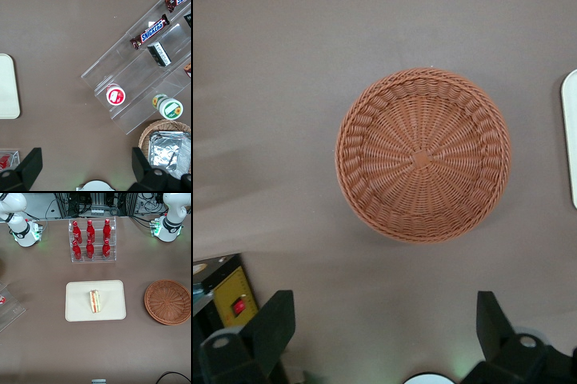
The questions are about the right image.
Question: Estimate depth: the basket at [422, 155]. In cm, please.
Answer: 55 centimetres

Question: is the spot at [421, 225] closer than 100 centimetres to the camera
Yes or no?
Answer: Yes

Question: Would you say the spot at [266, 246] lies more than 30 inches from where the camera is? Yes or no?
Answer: No

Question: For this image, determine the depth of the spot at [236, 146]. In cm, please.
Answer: 59 centimetres

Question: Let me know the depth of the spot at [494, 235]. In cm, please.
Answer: 59 centimetres

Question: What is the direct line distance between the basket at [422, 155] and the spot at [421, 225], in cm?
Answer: 13 centimetres

